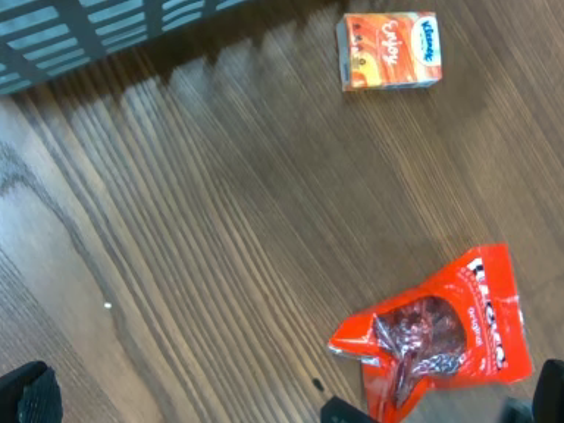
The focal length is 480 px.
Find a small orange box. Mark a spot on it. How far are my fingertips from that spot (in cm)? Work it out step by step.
Where the fingertips would meet: at (292, 387), depth ≈ 9.5 cm
Small orange box: at (389, 41), depth ≈ 34.6 cm
Forward = object depth - fingertip depth = 34.6 - 9.5 = 25.1 cm
Right of the fingertips ≈ 6.8 cm
Down from the fingertips ≈ -16.2 cm
Total distance = sqrt(forward^2 + right^2 + down^2) = sqrt(25.1^2 + 6.8^2 + (-16.2)^2) = 30.6 cm
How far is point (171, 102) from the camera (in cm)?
33.9
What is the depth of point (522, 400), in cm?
40.7
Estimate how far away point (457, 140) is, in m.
0.390
